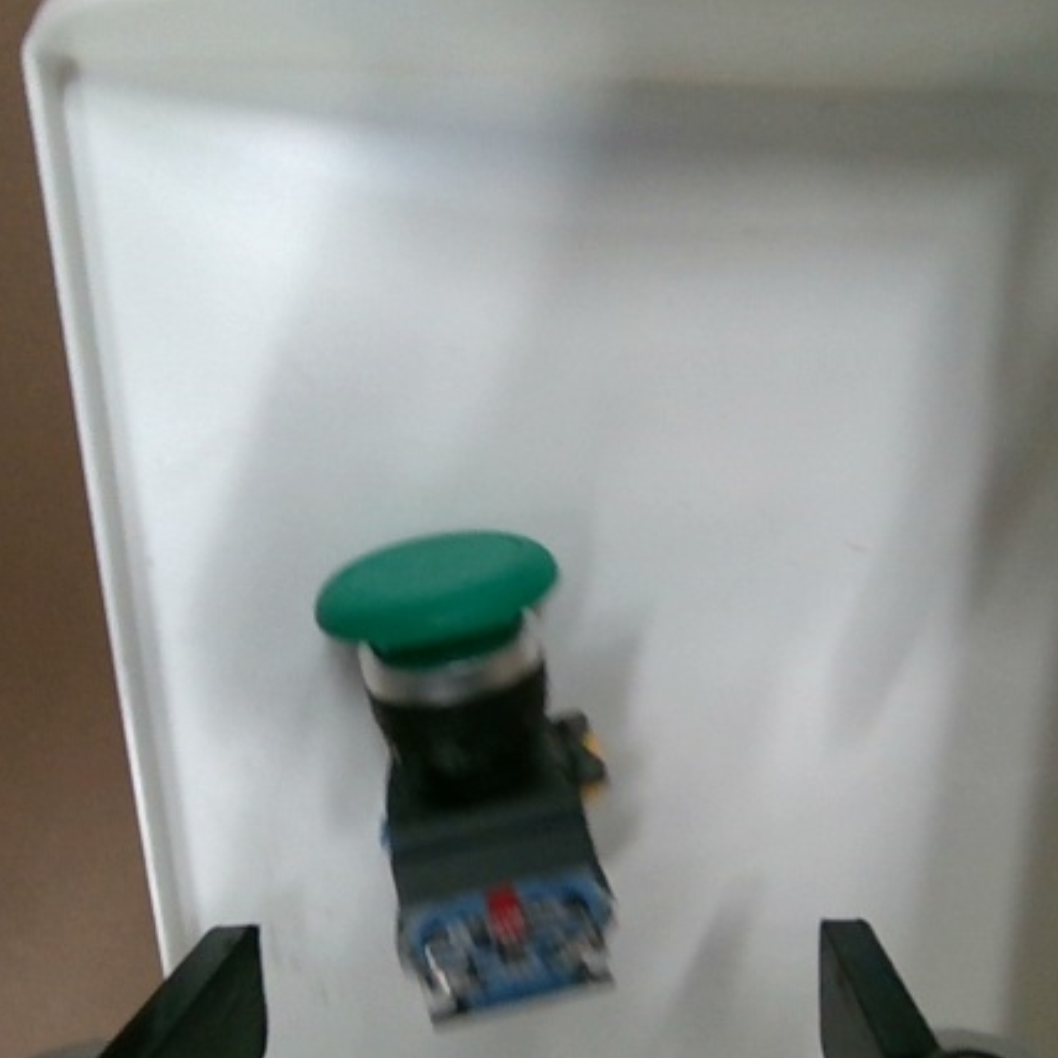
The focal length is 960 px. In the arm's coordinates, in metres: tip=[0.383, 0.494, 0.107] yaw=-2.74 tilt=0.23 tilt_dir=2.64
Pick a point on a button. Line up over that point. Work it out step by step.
Button: pixel (456, 762)
Going straight down, the gripper lands at: (540, 940)
Gap right in the image ≈ -0.013 m
Gap up in the image ≈ 0.034 m
Image right, in the arm's axes = (cos(yaw), sin(yaw)) = (cos(-2.74), sin(-2.74)) = (-0.920, -0.391)
Image up, in the arm's axes = (-sin(yaw), cos(yaw)) = (0.391, -0.920)
Move = gap right · image right + gap up · image up = -0.013 · (-0.920, -0.391) + 0.034 · (0.391, -0.920) = (0.025, -0.026) m
Goal = tip + move = (0.383, 0.494) + (0.025, -0.026) = (0.408, 0.468) m
Distance to move = √(0.025² + (-0.026)²) = 0.036 m
Lined up to begin with (within 0.02 m)? 0.036 ≥ 0.02, so no
